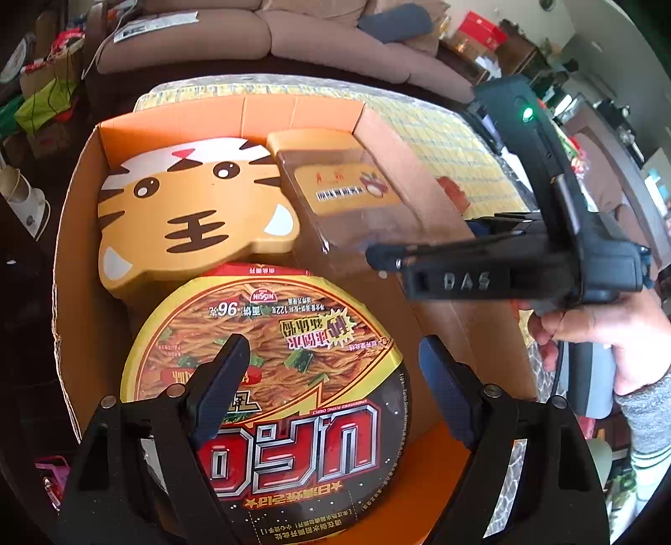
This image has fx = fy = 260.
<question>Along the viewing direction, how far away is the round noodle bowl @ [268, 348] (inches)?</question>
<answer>4.9 in</answer>
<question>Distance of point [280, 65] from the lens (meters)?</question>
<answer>0.672 m</answer>
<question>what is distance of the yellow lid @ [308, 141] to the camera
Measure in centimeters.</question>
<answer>19.2 cm</answer>
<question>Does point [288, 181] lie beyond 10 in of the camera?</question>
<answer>nope</answer>
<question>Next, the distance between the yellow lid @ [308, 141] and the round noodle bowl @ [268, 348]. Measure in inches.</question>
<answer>6.3 in</answer>
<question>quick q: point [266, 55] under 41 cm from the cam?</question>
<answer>nope</answer>
